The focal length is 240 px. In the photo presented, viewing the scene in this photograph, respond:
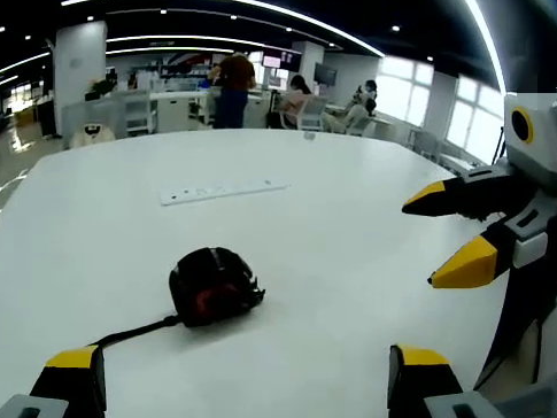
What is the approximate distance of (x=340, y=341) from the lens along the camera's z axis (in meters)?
0.254

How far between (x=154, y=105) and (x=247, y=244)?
2909 millimetres

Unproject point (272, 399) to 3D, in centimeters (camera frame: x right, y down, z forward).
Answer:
(-0.1, 18.2, 18.3)

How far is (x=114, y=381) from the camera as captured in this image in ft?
0.505

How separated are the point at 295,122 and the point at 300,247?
2883 millimetres

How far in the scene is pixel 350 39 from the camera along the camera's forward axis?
4458mm

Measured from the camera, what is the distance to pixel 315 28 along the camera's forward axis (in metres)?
4.591

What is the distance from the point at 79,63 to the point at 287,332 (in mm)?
5816

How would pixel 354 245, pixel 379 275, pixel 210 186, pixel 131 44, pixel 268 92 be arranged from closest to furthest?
pixel 379 275 → pixel 354 245 → pixel 210 186 → pixel 268 92 → pixel 131 44

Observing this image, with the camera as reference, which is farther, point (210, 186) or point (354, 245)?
point (210, 186)

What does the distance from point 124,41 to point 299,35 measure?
15.235 feet

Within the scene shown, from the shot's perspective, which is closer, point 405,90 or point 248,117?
point 248,117

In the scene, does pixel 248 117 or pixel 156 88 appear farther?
pixel 156 88

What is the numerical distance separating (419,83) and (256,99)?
3.791 metres

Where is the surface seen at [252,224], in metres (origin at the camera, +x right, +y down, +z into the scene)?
(-0.047, 0.028, 0.433)

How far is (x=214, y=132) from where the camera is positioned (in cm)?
98.6

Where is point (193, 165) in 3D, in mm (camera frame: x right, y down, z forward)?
(-227, -120, 627)

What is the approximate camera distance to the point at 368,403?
0.184m

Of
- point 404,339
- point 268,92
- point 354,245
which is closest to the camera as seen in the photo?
point 404,339

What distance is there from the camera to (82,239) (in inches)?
12.26

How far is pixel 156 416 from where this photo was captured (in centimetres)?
14.0

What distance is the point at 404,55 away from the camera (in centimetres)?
429.3

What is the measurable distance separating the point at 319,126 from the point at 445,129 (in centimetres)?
290.6
